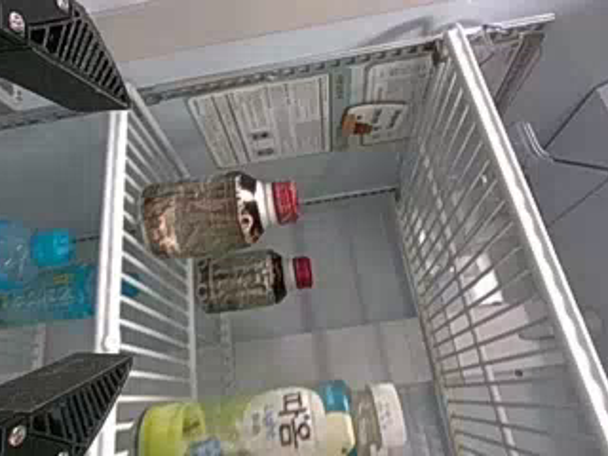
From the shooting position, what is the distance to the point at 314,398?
273mm

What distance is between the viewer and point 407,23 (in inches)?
13.86

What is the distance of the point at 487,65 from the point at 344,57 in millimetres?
144

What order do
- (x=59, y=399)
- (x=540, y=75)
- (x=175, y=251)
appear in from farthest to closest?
(x=540, y=75), (x=175, y=251), (x=59, y=399)

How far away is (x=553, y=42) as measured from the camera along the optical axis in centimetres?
39.8

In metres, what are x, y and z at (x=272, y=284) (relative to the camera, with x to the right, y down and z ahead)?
(-0.035, 0.061, 0.450)

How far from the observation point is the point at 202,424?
0.266 m

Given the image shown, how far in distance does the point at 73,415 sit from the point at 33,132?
37.9 cm

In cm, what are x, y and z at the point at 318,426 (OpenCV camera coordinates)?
(0.8, 12.5, 26.1)

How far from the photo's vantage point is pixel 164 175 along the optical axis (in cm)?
42.7

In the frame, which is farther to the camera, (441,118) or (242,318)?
(242,318)

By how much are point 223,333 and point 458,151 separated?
39.1 cm

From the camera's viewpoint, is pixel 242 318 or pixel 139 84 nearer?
pixel 139 84

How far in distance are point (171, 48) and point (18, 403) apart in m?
0.306

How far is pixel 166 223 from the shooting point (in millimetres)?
324

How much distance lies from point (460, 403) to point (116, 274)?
1.314 feet

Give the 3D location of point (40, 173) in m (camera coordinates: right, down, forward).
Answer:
(-0.309, -0.063, 0.463)

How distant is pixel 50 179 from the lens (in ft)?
1.560

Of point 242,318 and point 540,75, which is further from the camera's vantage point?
point 242,318

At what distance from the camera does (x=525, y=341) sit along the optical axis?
55.2 cm

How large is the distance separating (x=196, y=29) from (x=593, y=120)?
1.451 ft

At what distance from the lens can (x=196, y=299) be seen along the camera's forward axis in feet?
1.487

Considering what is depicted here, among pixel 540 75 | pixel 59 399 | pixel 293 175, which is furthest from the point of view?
pixel 293 175
